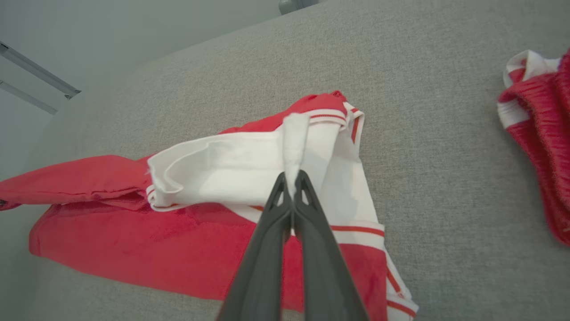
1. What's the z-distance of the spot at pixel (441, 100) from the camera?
Close to 16.8 cm.
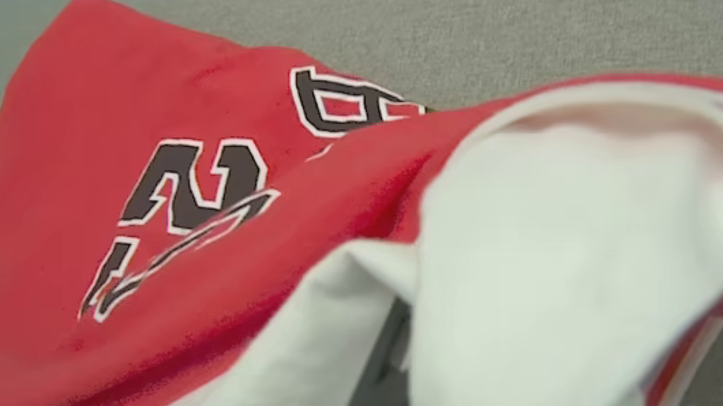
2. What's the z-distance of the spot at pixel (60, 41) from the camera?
Close to 36.2 cm.
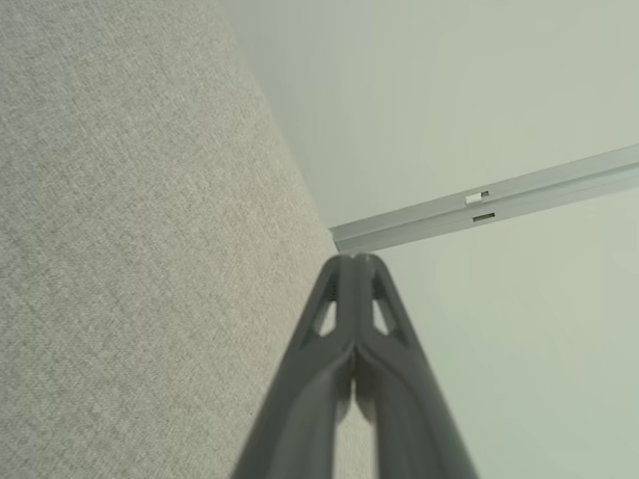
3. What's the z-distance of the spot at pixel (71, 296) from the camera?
Close to 17.9 cm.
